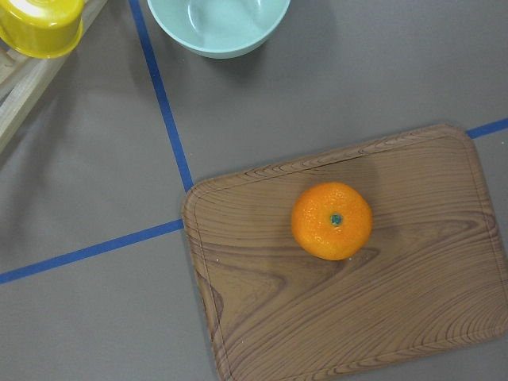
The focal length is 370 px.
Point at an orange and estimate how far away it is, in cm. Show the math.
Pixel: (330, 217)
Edge pixels: (291, 221), (371, 221)
Size in pixels = 371 − 291 = 80 px
Real size ≈ 6.9 cm
Depth = focal length × real size / size in pixels = 370 × 6.9 / 80 = 31.9 cm
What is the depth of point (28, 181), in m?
0.39
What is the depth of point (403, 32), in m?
0.39
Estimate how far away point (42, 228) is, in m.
0.38
